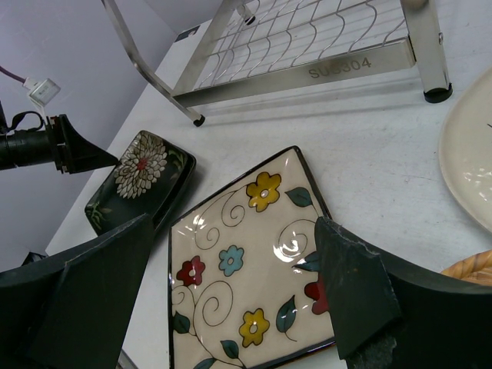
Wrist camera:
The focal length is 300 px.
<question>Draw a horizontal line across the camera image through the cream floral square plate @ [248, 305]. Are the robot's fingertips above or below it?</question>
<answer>above</answer>
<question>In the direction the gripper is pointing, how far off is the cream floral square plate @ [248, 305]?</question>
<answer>about 1.6 cm</answer>
